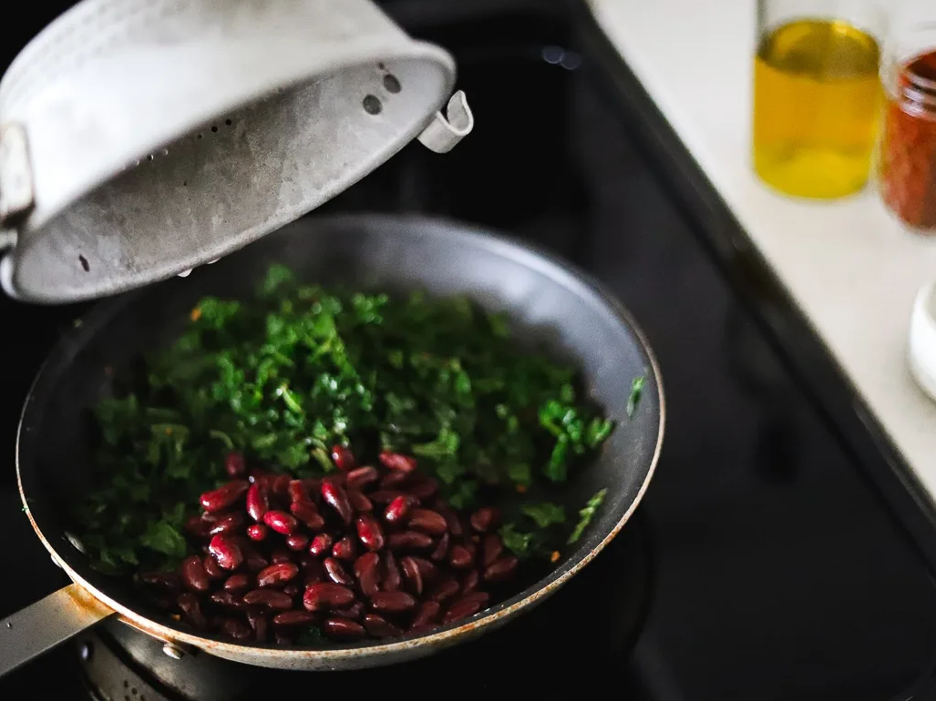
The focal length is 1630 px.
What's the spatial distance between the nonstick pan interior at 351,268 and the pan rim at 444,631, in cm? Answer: 24.2
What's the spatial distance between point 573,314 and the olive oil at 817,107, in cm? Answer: 16.2
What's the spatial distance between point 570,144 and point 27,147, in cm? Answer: 43.4
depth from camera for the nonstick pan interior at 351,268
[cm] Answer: 80.9
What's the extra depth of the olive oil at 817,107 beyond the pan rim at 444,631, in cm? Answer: 17.6
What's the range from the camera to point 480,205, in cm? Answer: 88.4
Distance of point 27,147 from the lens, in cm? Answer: 53.2
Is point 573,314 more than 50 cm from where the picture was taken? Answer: Yep.
